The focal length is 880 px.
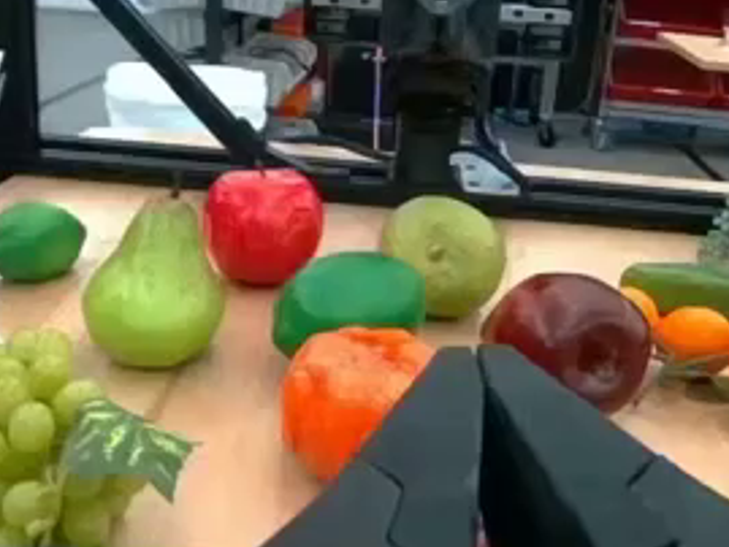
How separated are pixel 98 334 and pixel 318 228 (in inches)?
6.83

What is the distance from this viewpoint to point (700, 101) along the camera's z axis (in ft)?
14.365

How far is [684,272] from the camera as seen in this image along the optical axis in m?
0.576

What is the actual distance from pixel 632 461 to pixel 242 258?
495 mm

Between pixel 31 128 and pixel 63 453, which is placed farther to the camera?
pixel 31 128

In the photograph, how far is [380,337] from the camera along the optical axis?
1.305ft

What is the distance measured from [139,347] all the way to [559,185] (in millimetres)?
464

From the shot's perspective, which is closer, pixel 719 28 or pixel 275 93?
pixel 275 93

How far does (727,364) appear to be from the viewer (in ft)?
1.556

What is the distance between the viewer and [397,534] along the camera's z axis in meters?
0.062

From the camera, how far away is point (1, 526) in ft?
1.051

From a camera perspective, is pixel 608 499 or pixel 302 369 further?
pixel 302 369

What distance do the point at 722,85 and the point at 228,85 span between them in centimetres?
298.0

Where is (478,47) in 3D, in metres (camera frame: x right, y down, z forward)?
(0.075, -0.149, 0.566)

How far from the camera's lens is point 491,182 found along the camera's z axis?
771 millimetres

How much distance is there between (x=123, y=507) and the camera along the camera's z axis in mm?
343

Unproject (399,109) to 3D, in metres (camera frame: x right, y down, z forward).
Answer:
(0.030, -0.139, 0.735)

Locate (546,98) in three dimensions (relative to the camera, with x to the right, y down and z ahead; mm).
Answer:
(933, -899, 4426)

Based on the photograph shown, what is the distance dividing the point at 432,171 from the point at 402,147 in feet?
0.108

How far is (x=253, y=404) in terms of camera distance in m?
0.448

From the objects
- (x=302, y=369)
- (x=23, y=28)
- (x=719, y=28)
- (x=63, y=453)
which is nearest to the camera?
(x=63, y=453)

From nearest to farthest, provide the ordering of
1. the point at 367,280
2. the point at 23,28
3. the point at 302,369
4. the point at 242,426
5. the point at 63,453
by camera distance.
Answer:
1. the point at 63,453
2. the point at 302,369
3. the point at 242,426
4. the point at 367,280
5. the point at 23,28

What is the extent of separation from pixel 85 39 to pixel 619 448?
563.8 centimetres
